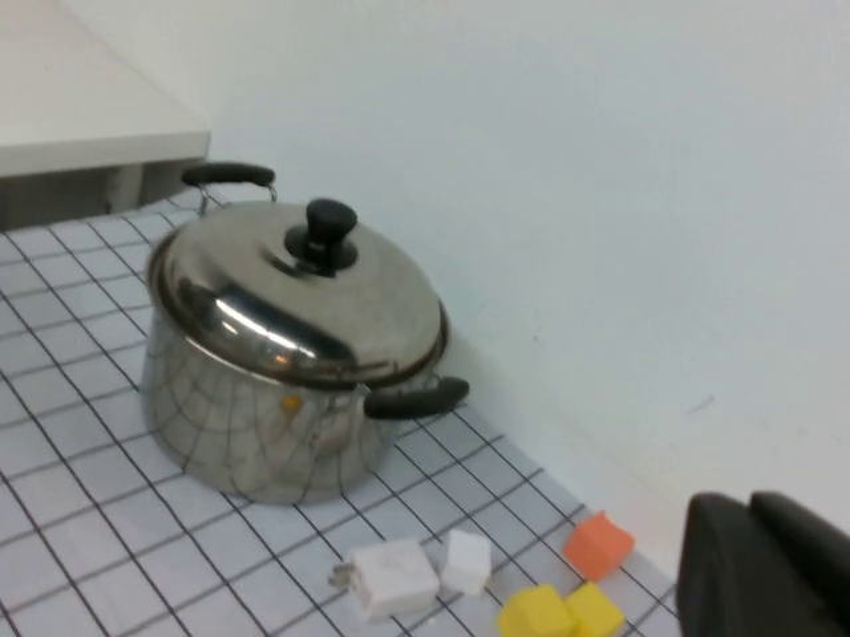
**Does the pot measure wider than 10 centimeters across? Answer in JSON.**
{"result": true}

